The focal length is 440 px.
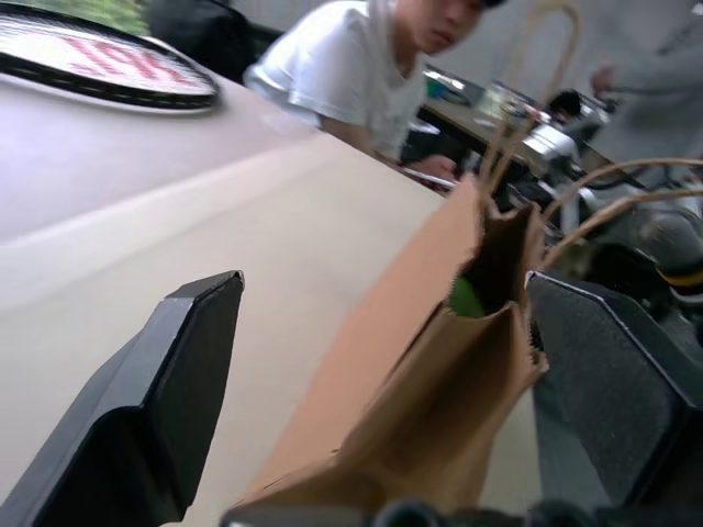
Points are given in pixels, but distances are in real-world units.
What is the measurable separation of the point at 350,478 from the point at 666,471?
0.11 m

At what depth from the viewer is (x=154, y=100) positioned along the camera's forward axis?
524 mm

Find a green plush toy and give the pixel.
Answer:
[467,298]

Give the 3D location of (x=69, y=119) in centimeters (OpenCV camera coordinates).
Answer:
(-28.1, -14.8, 43.2)

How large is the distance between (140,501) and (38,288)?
9.78 inches

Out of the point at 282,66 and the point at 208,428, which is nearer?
the point at 208,428

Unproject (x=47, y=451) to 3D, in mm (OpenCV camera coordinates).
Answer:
(-40, 25, 57)

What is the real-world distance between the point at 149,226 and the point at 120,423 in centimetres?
32.3

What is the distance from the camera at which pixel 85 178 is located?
36.5 cm

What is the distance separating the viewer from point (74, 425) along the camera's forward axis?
2.32 inches

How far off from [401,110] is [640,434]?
3.614 ft

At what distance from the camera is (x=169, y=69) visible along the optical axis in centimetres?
65.9

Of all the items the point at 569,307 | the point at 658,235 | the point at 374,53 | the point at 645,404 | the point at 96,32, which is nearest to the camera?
the point at 645,404

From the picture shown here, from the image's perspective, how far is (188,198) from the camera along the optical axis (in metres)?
0.41

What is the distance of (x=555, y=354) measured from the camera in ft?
0.30

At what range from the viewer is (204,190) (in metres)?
0.43

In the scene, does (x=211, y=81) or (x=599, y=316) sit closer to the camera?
(x=599, y=316)

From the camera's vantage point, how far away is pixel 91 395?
62mm
